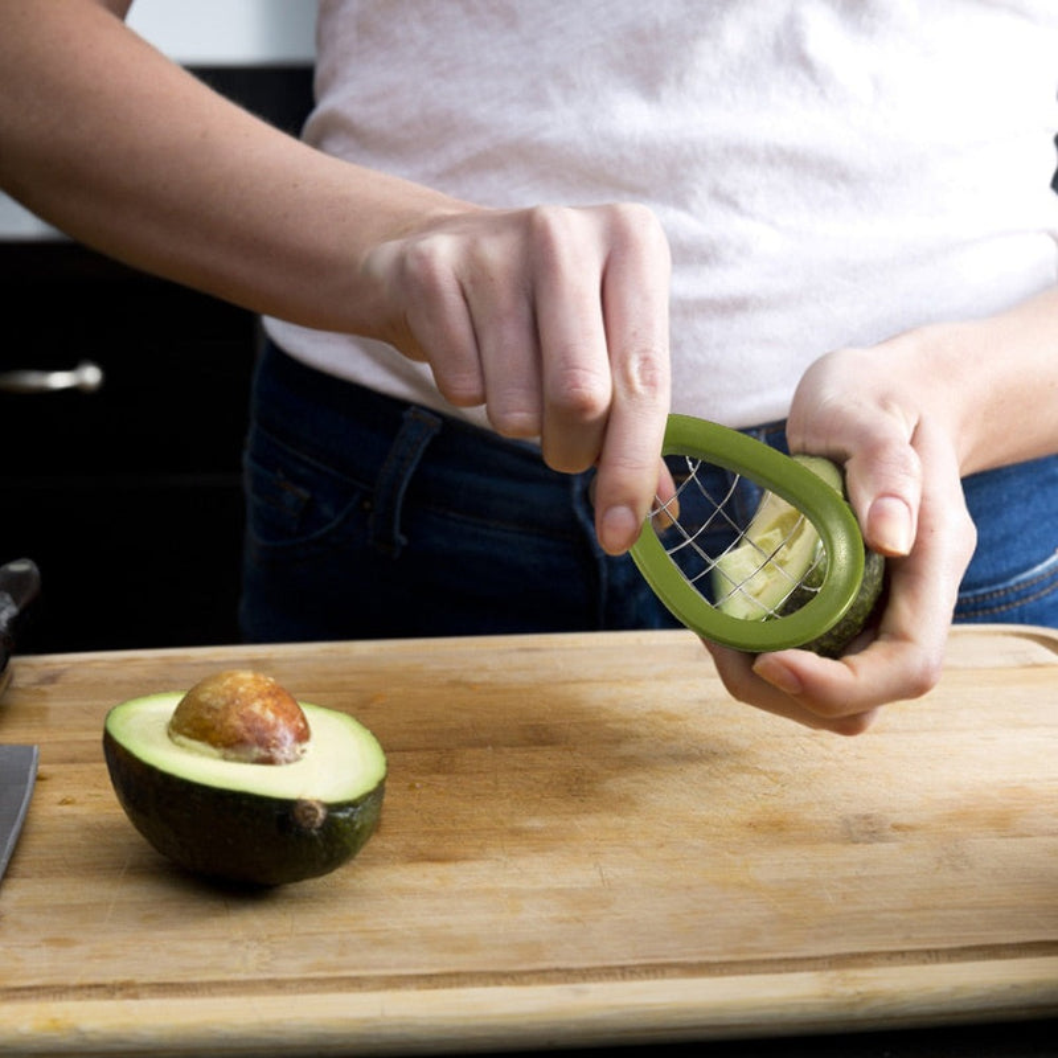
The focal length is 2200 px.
Camera-to-jeans belt loop at (400, 478) range? Roughly is fine.
92 centimeters

Find the difference in distance from the camera, the point at (735, 579) versus the point at (630, 905). Roughly is fine.
11 centimeters

What's the depth to the green avocado slicer at (755, 546)? Roughly is fine.
84 centimeters

Camera-to-avocado half at (246, 795) range? Roughly is fine.
70 centimeters

The point at (646, 713) is how far from the camera? Roughly is fine.
86 centimeters

How far is the point at (314, 254) from where the picture was taken? Roughly is fine.
80 centimeters

Could you work out the distance between the green avocado slicer at (755, 546) and the avocado half at (246, 795)? Roughly is fine.
24 centimeters

